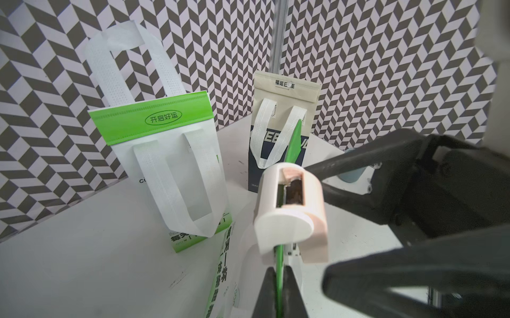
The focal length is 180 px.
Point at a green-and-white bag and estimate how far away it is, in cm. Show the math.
Pixel: (160, 134)
Endpoints: (118, 158), (209, 101)
Apparent span = √((209 - 118)² + (158 - 101)²) = 107 px
Real span ≈ 12.4 cm
Distance from the camera = focal length · real span / apparent span = 180 · 12.4 / 107 = 20.9 cm
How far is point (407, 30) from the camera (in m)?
0.45
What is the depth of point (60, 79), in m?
0.30
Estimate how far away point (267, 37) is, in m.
0.63
